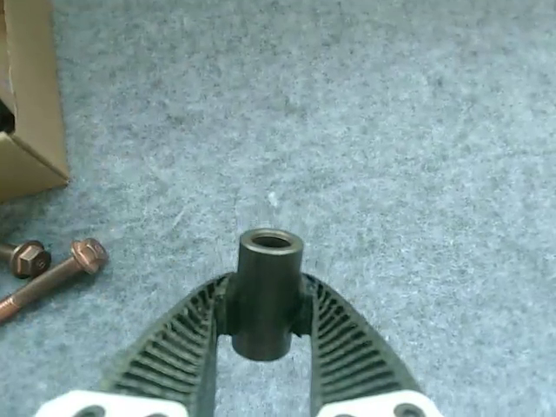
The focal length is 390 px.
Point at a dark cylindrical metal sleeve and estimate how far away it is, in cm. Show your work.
Location: (268, 287)
Edges: (249, 358), (281, 230)
Size in pixels = sqrt((281 - 249)^2 + (358 - 230)^2) = 132 px
Physical size ≈ 3.7 cm
Distance from the camera = focal length * physical size / size in pixels = 390 * 3.7 / 132 = 10.9 cm
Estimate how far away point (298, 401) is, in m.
0.188
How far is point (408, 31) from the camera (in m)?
0.262
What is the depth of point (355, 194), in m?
0.223
